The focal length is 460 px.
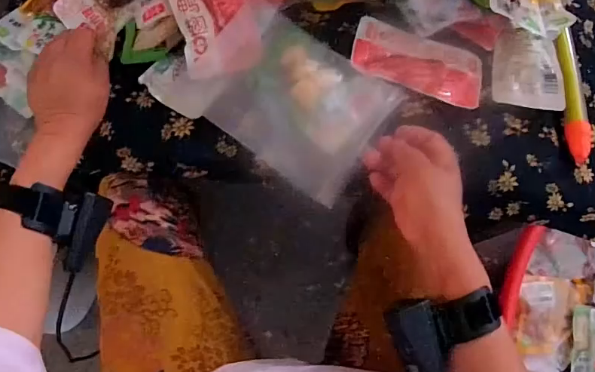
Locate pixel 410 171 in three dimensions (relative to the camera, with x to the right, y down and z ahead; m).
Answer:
(0.095, -0.013, 0.380)

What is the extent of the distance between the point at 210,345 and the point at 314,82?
11.06 inches

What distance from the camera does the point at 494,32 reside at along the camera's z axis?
0.482 meters

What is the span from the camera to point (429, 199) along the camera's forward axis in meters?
0.367

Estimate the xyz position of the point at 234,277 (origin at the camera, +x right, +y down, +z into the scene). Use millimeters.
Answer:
(-120, 171, 860)

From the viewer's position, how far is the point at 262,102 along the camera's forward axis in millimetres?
438

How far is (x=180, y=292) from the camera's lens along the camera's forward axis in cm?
43.2

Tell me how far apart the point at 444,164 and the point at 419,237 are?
0.218 ft

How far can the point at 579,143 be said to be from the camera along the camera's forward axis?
43.9 centimetres

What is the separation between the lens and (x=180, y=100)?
0.439m

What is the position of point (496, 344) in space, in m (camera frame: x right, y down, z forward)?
(0.160, 0.121, 0.328)

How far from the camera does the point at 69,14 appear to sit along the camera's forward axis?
43.7 cm

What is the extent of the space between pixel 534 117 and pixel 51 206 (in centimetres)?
47.5

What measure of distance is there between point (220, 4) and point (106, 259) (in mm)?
284

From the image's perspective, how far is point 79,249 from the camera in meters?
0.364

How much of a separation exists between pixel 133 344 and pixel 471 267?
319 millimetres

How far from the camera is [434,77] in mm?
461
